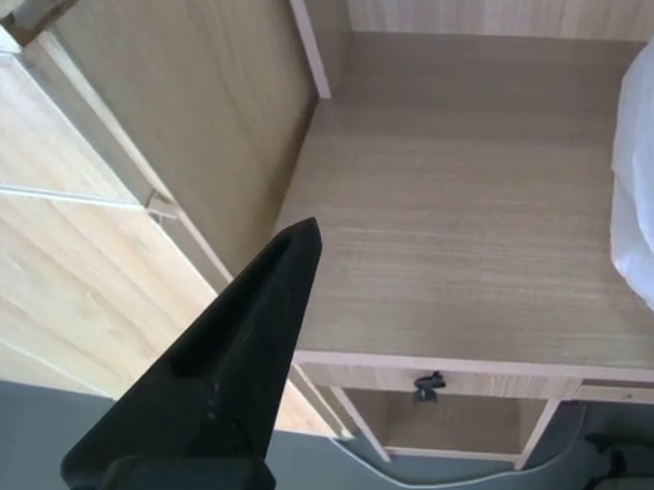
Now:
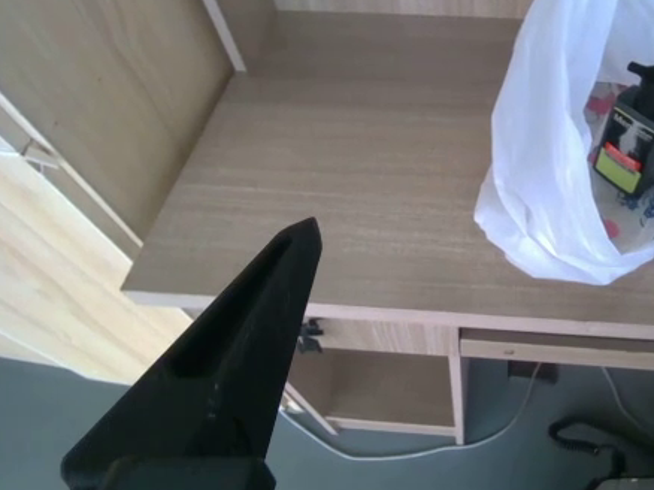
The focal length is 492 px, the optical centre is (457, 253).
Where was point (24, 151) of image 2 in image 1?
[147, 203]
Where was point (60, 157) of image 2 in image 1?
[178, 207]
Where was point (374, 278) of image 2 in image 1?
[511, 331]
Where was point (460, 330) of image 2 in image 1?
[585, 381]
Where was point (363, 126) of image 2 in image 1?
[467, 158]
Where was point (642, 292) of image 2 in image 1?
out of view
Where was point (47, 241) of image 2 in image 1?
[138, 288]
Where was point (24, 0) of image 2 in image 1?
[157, 42]
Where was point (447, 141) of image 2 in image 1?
[558, 175]
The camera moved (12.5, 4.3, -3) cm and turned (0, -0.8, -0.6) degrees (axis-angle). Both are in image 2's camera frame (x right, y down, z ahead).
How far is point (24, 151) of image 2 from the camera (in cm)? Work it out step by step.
Match in image 1: (147, 203)
Lens distortion: small
Corrected for the turn = (147, 203) rotated by (0, 0.8, 0.6) degrees = (157, 200)
Parallax in x = 157 − 24 = 133 px
Pixels from centre = 157 − 457 = -300 px
Depth = (focal length × move right − pixels from centre × move ahead) ÷ parallax = (492 × 12.5 − (-300) × (-3)) ÷ 133 = (6150 − 900) ÷ 133 = 5250 ÷ 133 = 39.5 cm
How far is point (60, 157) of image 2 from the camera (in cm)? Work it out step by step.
Match in image 1: (178, 207)
Lens distortion: small
Corrected for the turn = (178, 207) rotated by (0, 0.8, 0.6) degrees = (187, 204)
Parallax in x = 187 − 60 = 127 px
Pixels from centre = 187 − 457 = -270 px
Depth = (focal length × move right − pixels from centre × move ahead) ÷ parallax = (492 × 12.5 − (-270) × (-3)) ÷ 127 = (6150 − 810) ÷ 127 = 5340 ÷ 127 = 42.0 cm
